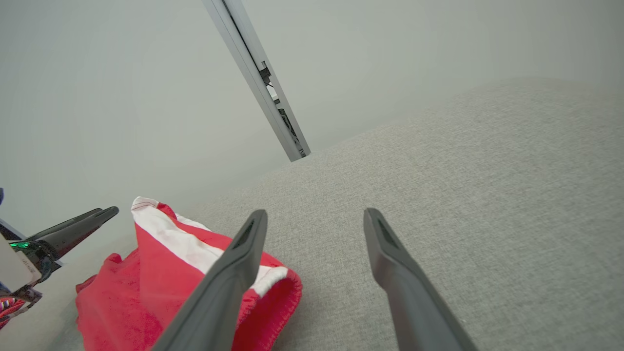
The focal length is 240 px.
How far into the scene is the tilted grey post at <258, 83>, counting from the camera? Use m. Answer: The tilted grey post at <258, 83> appears at a camera distance of 0.567 metres.
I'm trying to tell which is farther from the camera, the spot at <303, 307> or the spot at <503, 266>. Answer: Comparing how far the spot at <303, 307> and the spot at <503, 266> are from the camera, the farther is the spot at <303, 307>.
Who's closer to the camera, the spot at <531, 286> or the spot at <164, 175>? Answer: The spot at <531, 286> and the spot at <164, 175> differ in depth, and the closer of them is the spot at <531, 286>.
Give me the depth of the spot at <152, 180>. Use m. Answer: The picture puts the spot at <152, 180> at a depth of 0.679 metres.
